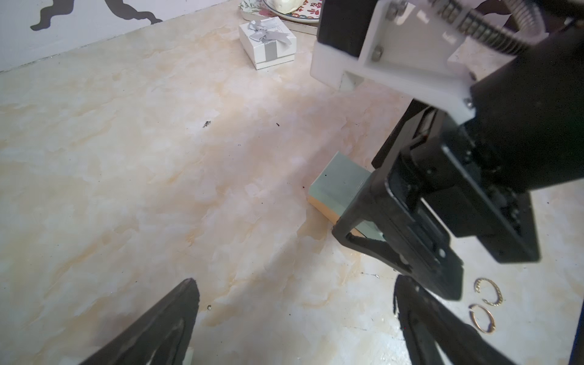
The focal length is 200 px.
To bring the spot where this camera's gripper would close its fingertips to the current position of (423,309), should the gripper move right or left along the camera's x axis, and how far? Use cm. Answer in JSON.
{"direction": "right", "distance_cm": 4.7}

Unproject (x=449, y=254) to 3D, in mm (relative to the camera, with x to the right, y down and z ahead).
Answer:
(76, 37, 100)

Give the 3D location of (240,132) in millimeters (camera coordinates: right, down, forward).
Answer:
(-73, -53, 277)

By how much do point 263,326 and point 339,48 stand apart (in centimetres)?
20.1

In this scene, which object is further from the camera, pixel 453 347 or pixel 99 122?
pixel 99 122

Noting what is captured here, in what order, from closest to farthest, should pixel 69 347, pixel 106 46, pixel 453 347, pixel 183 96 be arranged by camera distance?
1. pixel 453 347
2. pixel 69 347
3. pixel 183 96
4. pixel 106 46

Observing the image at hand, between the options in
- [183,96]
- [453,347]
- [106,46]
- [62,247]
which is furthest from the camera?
[106,46]

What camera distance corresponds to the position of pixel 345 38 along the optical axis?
0.351 ft

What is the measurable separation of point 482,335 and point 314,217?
6.71 inches

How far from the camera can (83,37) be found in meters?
0.37

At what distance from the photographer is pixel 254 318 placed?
175mm

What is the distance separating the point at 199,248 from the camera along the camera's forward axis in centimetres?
20.1

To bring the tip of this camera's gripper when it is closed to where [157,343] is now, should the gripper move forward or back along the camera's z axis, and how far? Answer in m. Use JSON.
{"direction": "back", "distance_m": 0.024}

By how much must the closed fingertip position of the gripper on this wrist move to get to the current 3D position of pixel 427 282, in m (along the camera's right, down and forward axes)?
(0.069, 0.002, 0.010)

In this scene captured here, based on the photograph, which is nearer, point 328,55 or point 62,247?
point 328,55

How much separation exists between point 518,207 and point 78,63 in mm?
553

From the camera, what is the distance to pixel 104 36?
385 mm

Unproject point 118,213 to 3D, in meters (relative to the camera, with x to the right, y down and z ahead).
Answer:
(-0.185, 0.039, 0.214)

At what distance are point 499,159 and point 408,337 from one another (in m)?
0.08

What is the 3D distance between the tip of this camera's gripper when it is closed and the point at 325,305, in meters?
0.11

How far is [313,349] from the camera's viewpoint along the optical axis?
0.545 feet

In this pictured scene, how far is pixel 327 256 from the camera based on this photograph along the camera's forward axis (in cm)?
20.2

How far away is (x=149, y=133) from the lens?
0.27 meters

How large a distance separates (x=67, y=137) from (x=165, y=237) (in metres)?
0.20

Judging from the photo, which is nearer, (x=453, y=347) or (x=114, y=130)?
(x=453, y=347)

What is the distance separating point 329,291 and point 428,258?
0.12 metres

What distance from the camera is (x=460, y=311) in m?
0.18
